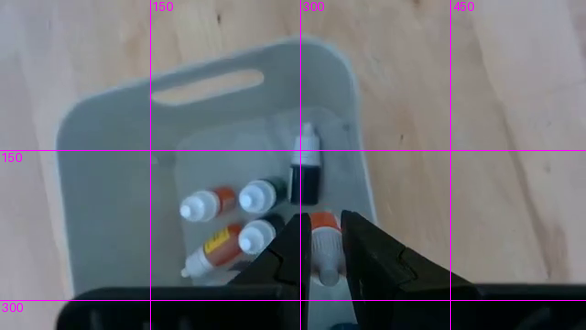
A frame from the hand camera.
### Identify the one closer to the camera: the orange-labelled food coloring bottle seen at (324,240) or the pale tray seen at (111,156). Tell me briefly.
The orange-labelled food coloring bottle.

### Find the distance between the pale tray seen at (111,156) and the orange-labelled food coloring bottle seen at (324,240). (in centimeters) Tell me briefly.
Somewhere around 12.6 cm.

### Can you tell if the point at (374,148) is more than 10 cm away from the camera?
yep

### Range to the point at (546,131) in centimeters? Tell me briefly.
15.8 cm or so.

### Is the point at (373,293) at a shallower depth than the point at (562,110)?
yep

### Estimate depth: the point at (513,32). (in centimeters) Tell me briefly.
The point at (513,32) sits about 16.3 cm away.

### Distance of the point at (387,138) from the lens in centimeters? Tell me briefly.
The point at (387,138) sits about 17.6 cm away.

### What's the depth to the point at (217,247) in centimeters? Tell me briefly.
17.3 cm, roughly.

